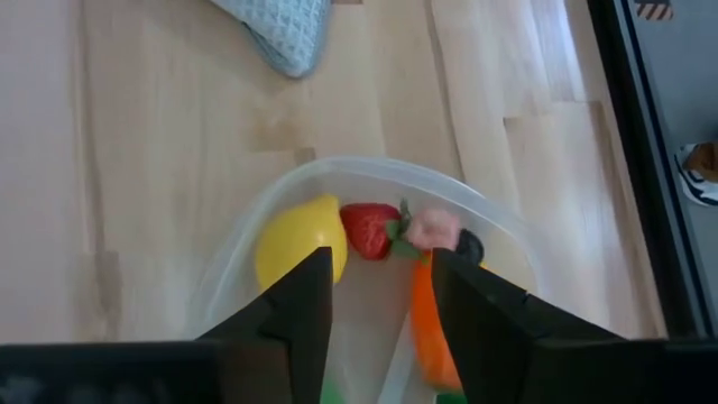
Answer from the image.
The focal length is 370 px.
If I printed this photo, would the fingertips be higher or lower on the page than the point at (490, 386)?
Higher

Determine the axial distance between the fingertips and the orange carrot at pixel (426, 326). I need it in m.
0.054 m

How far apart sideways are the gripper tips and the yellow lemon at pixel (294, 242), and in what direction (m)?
0.039 m to the left

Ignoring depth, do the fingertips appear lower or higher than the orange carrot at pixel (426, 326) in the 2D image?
Higher

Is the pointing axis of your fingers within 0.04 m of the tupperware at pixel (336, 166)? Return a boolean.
True

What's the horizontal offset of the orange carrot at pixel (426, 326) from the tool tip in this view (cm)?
2.4 cm to the right

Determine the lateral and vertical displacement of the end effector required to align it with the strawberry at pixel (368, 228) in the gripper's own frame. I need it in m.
0.005 m to the left, then 0.023 m down

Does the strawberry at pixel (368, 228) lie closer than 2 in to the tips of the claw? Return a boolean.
False

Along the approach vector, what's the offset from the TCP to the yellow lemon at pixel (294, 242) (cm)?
5.3 cm

